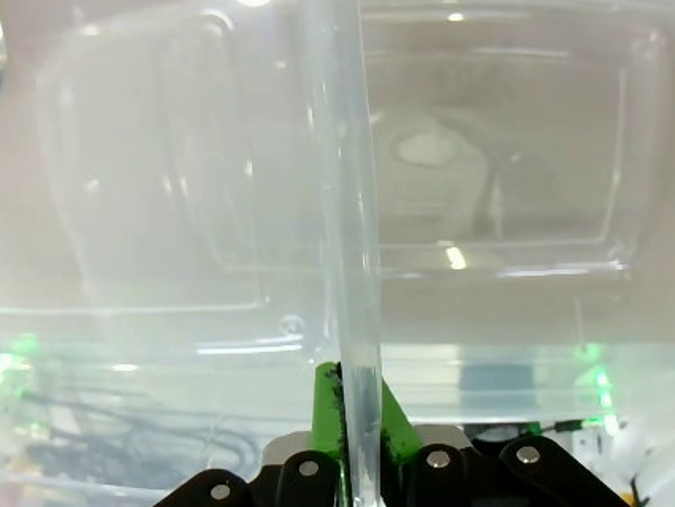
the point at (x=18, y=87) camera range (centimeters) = 26.6
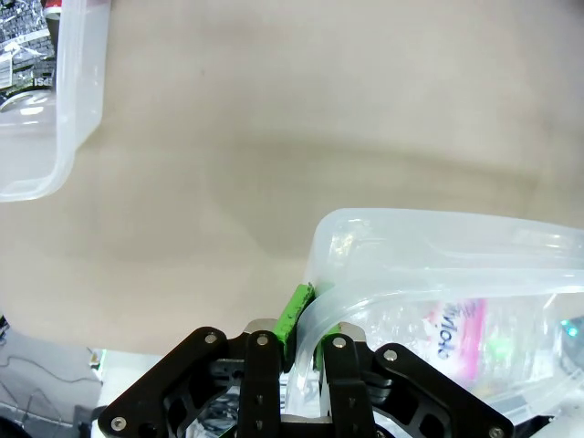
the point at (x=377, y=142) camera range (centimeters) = 27.8
